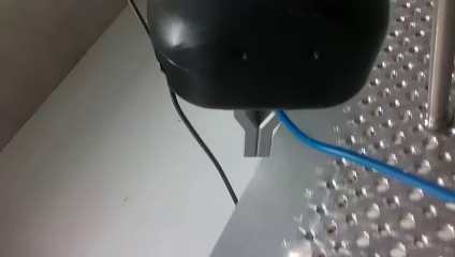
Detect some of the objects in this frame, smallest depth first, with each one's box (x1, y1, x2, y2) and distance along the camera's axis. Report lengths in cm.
metal rod: [427, 0, 455, 131]; 17.7 cm
perforated metal sheet: [283, 0, 455, 257]; 21.3 cm

